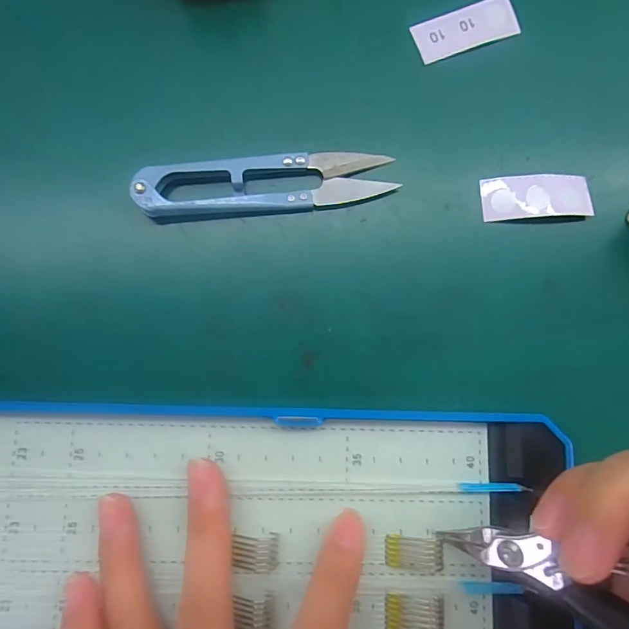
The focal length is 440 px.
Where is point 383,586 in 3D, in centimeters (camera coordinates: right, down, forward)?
(2.5, 9.9, 16.0)

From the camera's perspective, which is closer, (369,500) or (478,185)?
(369,500)

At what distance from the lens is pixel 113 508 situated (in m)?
0.150

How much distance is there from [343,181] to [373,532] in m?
0.136

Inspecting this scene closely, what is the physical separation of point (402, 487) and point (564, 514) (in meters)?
0.058

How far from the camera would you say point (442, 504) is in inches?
6.52

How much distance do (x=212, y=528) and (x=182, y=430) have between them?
0.036 metres

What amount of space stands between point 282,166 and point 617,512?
156 millimetres

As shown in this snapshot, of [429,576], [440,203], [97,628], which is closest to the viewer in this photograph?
[97,628]

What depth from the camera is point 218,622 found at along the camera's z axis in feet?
0.454

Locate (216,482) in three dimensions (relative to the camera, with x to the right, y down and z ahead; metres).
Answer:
(-0.034, 0.058, 0.153)

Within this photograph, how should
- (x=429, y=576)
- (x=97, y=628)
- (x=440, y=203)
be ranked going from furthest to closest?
(x=440, y=203) > (x=429, y=576) > (x=97, y=628)

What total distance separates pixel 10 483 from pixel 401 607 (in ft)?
0.480

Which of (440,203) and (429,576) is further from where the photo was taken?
(440,203)

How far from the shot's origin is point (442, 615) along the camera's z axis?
15.4 centimetres

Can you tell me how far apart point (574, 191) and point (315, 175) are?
0.108 m

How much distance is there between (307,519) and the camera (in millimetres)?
162

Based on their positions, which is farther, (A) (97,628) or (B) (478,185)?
(B) (478,185)

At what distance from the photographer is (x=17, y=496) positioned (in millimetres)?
158

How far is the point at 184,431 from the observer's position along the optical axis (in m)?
0.164

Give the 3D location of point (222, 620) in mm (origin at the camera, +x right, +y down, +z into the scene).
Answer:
(-29, 97, 140)

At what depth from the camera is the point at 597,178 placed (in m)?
0.189

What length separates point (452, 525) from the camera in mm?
165
